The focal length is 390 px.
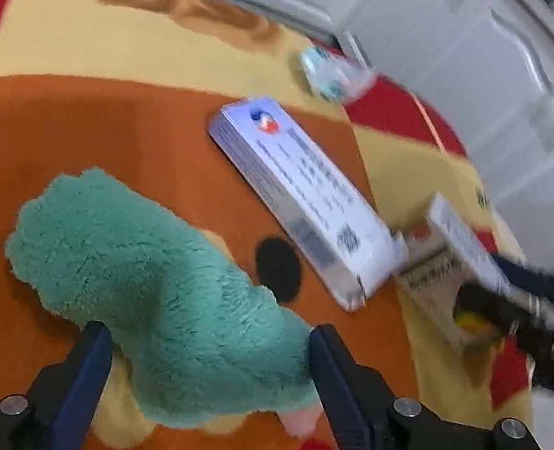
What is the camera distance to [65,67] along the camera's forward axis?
0.600ft

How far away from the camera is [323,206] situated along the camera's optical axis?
20.1 cm

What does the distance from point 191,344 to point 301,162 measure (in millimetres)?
128

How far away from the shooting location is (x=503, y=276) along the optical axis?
0.770 ft

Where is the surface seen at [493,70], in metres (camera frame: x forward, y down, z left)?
(0.839, -0.397, -0.581)

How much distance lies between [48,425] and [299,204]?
152 mm

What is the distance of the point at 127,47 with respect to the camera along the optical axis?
0.701 feet

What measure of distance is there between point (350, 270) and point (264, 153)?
0.239 feet

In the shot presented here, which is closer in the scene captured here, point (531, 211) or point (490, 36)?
point (531, 211)

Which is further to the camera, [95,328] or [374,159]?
[374,159]

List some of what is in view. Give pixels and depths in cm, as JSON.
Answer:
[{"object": "white carton", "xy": [310, 203], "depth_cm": 19.7}, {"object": "crumpled wrapper", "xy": [332, 75], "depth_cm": 26.8}, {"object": "green fuzzy sock", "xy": [146, 280], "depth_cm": 11.6}]

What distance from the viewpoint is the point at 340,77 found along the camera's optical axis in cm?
27.2

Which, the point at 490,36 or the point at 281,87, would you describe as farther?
the point at 490,36

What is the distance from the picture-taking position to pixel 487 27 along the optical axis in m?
0.847

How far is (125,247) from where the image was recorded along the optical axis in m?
0.118

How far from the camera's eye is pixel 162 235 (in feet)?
0.400

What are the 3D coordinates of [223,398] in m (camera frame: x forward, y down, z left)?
(0.110, 0.053, 0.015)
